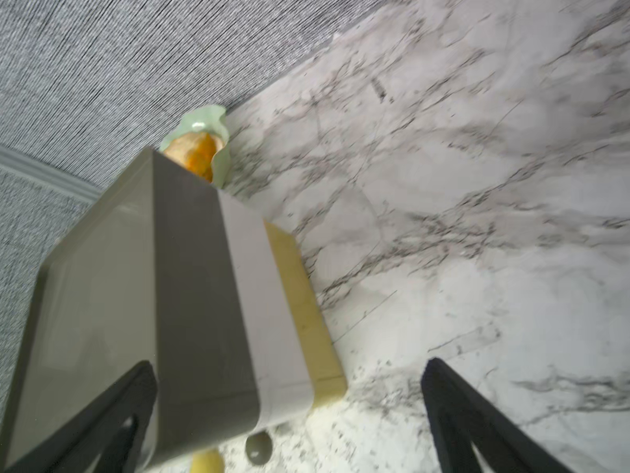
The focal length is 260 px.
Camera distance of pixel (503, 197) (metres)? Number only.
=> 0.275
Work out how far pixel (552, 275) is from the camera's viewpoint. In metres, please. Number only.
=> 0.240
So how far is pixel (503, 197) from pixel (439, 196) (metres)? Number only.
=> 0.053
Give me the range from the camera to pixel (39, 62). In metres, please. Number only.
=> 0.418
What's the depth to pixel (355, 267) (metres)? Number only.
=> 0.319
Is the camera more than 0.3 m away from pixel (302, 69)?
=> yes
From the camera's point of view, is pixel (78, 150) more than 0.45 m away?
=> yes
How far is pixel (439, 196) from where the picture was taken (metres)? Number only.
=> 0.302
